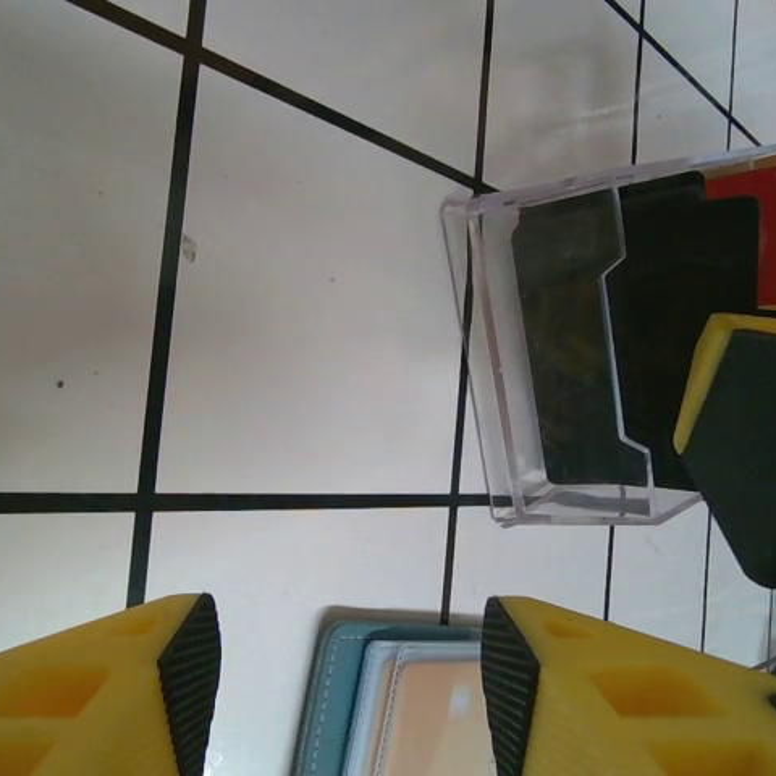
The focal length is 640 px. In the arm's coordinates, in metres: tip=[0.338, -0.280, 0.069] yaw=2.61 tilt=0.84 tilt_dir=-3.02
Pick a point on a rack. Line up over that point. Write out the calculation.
Rack: pixel (498, 372)
Where the gripper would land: (166, 551)
Error right in the image ≈ 0.115 m
Error up in the image ≈ 0.042 m
Image right, in the arm's axes = (cos(yaw), sin(yaw)) = (cos(2.61), sin(2.61)) = (-0.862, 0.507)
Image up, in the arm's axes = (-sin(yaw), cos(yaw)) = (-0.507, -0.862)
Move = error right × image right + error up × image up = 0.115 × (-0.862, 0.507) + 0.042 × (-0.507, -0.862) = (-0.120, 0.022) m
New position = tip + move = (0.338, -0.280) + (-0.120, 0.022) = (0.218, -0.258) m
Length of the move = √((-0.120)² + 0.022²) = 0.122 m
Lined up to begin with (within 0.02 m)? 0.122 ≥ 0.02, so no
